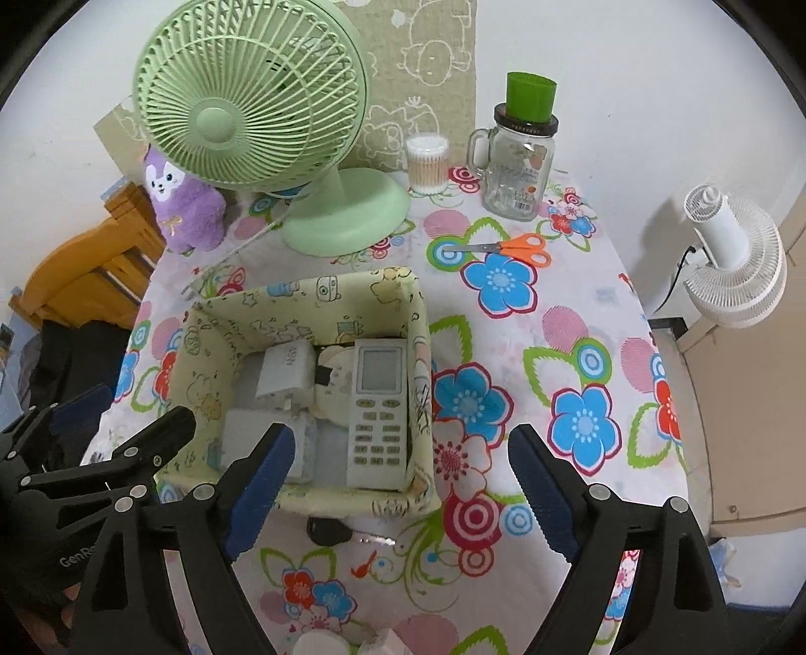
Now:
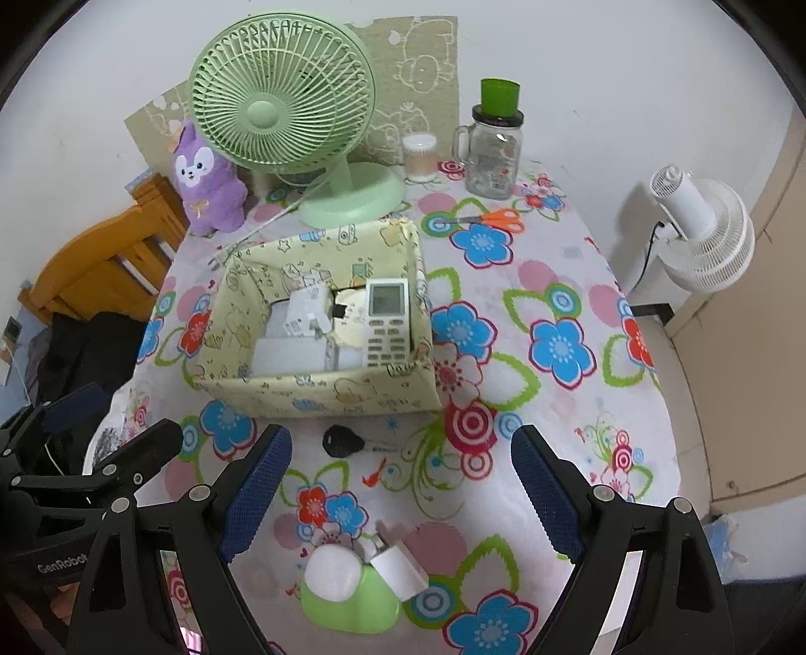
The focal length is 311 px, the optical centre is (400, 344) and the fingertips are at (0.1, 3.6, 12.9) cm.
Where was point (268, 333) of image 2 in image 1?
[241, 400]
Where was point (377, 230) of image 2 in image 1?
[367, 285]
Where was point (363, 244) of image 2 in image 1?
[349, 300]
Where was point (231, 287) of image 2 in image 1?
[191, 350]
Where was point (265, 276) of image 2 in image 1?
[234, 329]
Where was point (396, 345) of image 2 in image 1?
[389, 435]
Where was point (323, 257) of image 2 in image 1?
[300, 313]
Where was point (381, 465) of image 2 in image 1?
[371, 557]
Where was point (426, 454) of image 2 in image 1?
[421, 549]
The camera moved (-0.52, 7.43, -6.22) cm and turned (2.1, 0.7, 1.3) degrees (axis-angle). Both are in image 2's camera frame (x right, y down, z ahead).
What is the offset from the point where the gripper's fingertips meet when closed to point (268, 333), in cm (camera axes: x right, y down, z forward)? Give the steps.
Same point in image 1: (241, 400)
Lens distortion: large, but it mostly cancels out here
Corrected for the turn = (241, 400) rotated by (-2.1, -0.7, -1.3) degrees = (236, 416)
Disparity in y = 416 − 333 = 83 px
Pixels from centre = 416 − 344 = 72 px
Depth = (focal length × move down − pixels from centre × move ahead) ÷ disparity = (311 × 7.43 − 72 × (-6.22)) ÷ 83 = (2310.73 − (-447.84)) ÷ 83 = 2758.57 ÷ 83 = 33.2 cm
Right of the camera ≈ -15.1 cm
Down from the camera ≈ -1.3 cm
From the fingertips = (right, down, depth) − fingertips = (-15.1, -1.3, 33.2) − (0.1, 3.6, 12.9) = (-15.2, -4.9, 20.3) cm
Between the fingers? no
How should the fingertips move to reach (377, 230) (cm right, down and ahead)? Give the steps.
Same point in image 1: (367, 285)
Lens distortion: too large to triangulate
Estimated depth ≈ 27.7 cm
Right of the camera ≈ -2.2 cm
Down from the camera ≈ -10.7 cm
From the fingertips = (right, down, depth) − fingertips = (-2.2, -10.7, 27.7) − (0.1, 3.6, 12.9) = (-2.3, -14.3, 14.8) cm
Between the fingers? no
